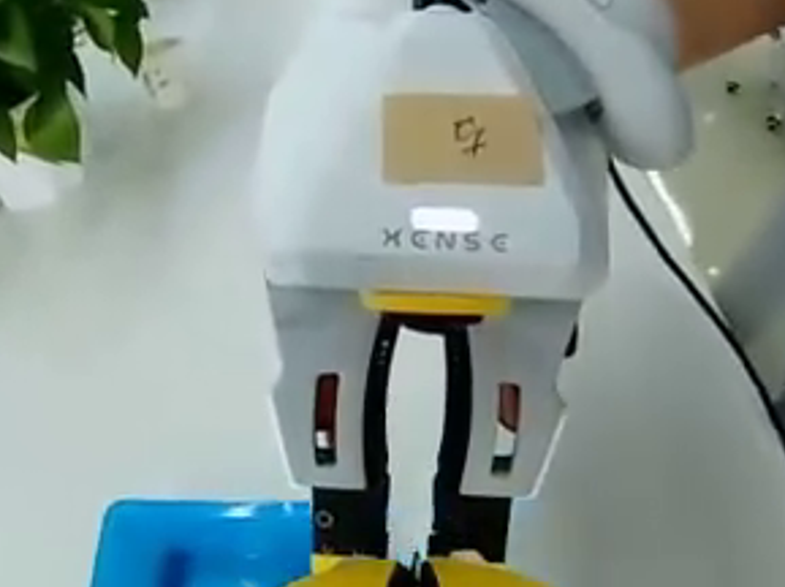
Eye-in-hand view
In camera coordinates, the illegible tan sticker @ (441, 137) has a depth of 89 mm.
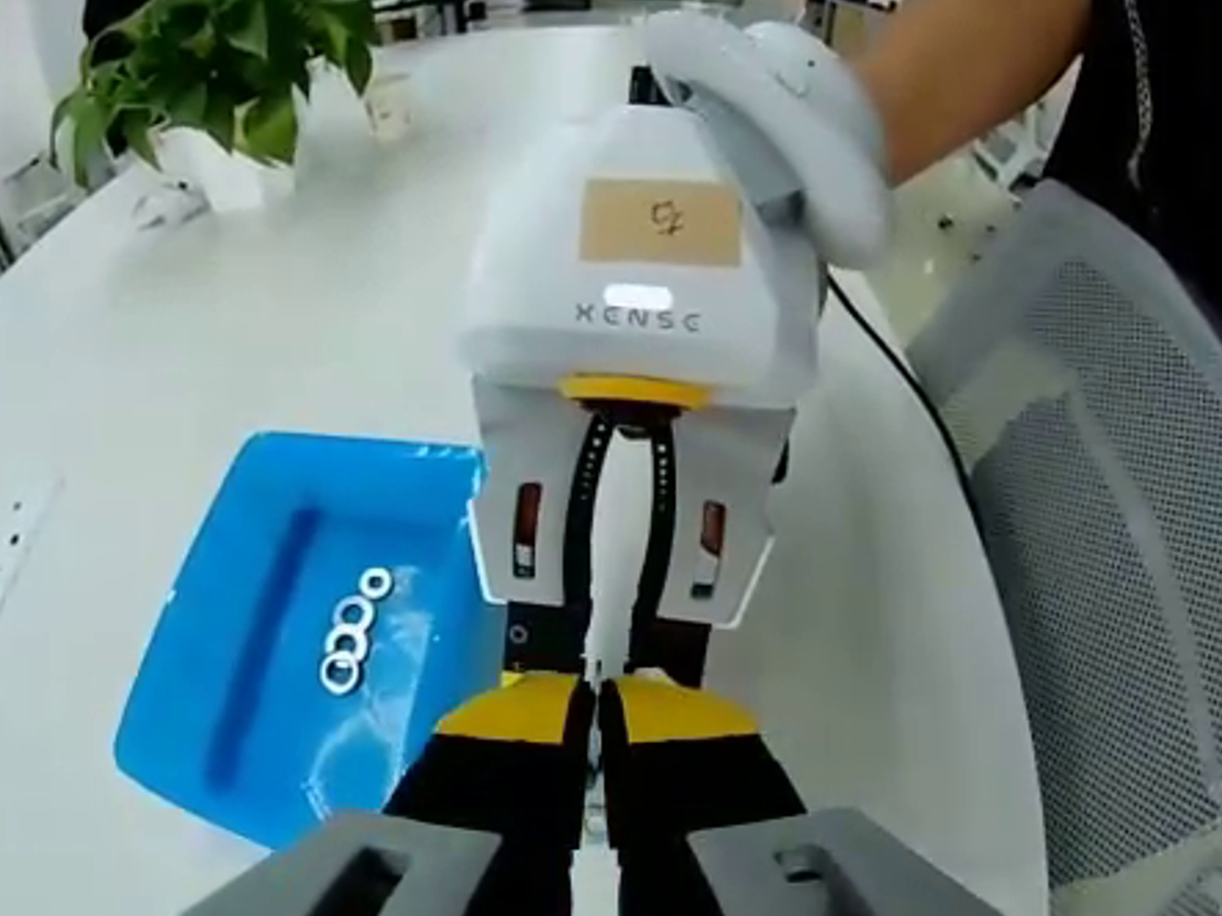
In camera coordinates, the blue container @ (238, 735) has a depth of 186 mm.
